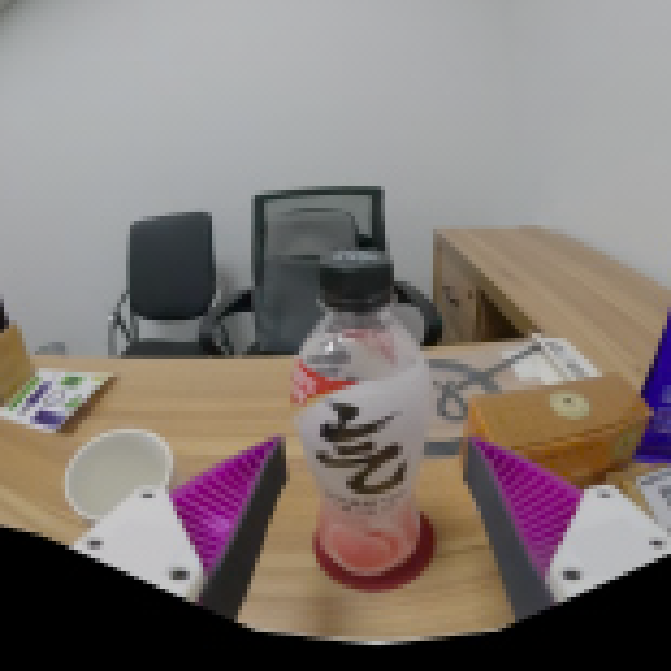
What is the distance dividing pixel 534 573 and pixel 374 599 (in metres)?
0.186

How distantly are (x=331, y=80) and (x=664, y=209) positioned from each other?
1248mm

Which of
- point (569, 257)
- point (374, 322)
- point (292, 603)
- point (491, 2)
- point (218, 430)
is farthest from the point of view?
point (491, 2)

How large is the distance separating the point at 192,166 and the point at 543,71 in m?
1.433

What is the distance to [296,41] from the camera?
3.775 feet

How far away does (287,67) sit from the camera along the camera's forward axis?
3.941ft

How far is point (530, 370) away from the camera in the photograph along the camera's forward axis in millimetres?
430

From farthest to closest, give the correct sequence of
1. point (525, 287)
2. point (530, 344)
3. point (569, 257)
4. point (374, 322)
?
point (569, 257) > point (525, 287) > point (530, 344) > point (374, 322)

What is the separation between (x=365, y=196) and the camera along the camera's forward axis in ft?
3.782

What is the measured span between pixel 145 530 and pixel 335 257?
124mm

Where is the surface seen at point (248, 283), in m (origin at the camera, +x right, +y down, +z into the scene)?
(-0.377, -0.219, 1.601)

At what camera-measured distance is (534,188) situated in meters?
1.249

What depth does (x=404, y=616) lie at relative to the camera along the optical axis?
0.191 m

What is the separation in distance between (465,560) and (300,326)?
85.0 cm

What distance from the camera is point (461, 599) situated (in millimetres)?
196

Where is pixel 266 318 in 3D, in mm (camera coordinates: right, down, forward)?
(-194, -46, 1047)

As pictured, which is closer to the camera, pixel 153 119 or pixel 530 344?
pixel 530 344

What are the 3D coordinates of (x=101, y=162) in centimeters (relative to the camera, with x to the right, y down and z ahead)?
(-108.8, -73.7, 132.8)

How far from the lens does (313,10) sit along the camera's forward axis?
3.560 feet

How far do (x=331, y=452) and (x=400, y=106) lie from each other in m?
1.487

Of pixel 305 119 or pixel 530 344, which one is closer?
pixel 530 344

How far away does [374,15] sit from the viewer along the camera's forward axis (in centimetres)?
109.4
